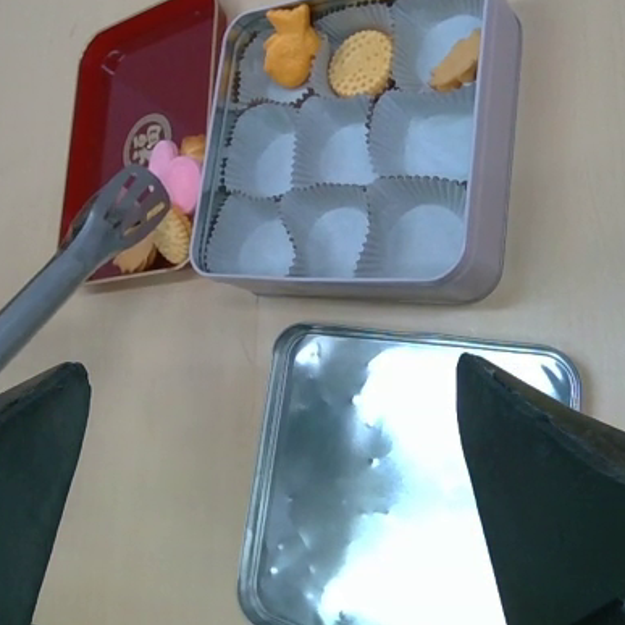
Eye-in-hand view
(1) If a robot correctly reported which side of the white fluted paper cup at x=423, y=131 the orange flower cookie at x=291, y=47 is on, what did it report, left or right?
Solution: left
(2) If this image were split down the middle into two tiles, which tile would lack the white fluted paper cup, left or right?
Solution: left
